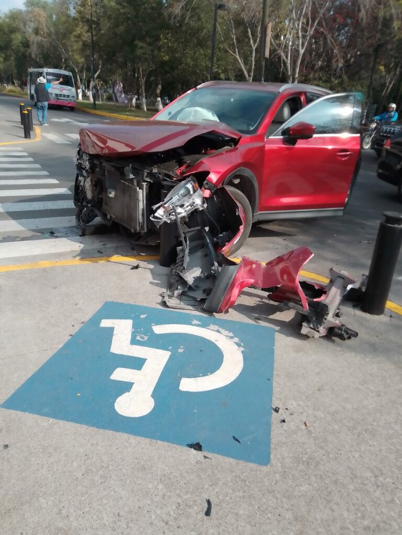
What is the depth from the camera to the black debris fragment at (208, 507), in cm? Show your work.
Edges: (209, 499), (207, 516)
Real size across the line of sight ≈ 8.7 cm
Size in pixels = √((209 − 207)² + (516 − 499)²) = 17 px
Focal length ≈ 450 px
Depth = focal length × real size / size in pixels = 450 × 8.7 / 17 = 230.3 cm
